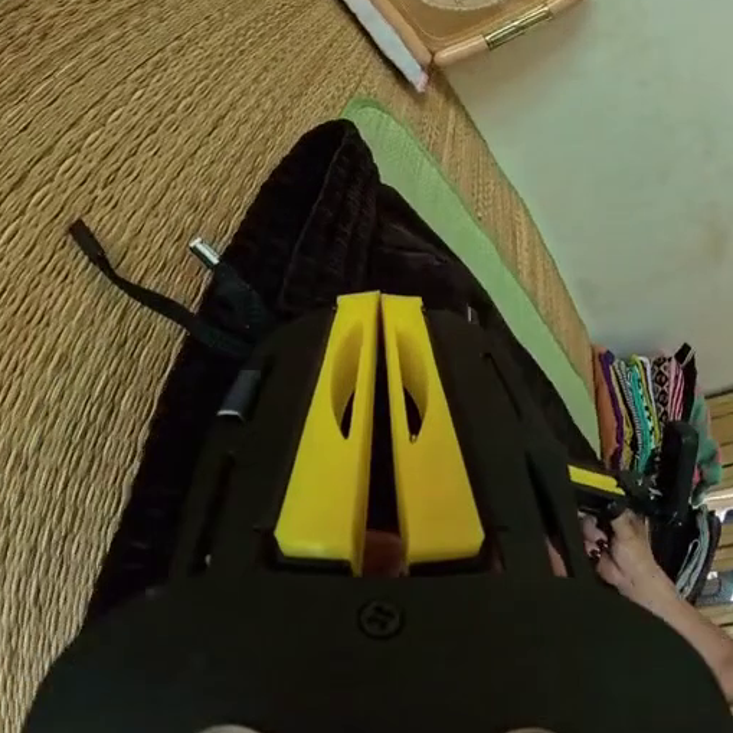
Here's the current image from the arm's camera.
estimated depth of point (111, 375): 8 in.
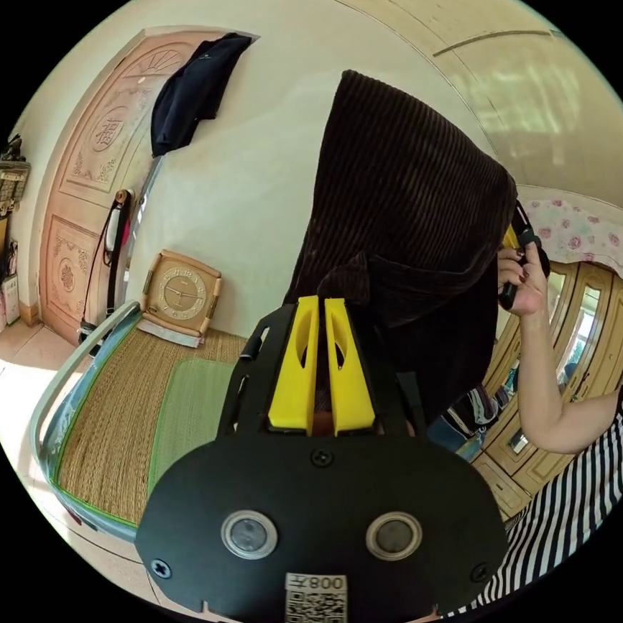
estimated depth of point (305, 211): 43 in.
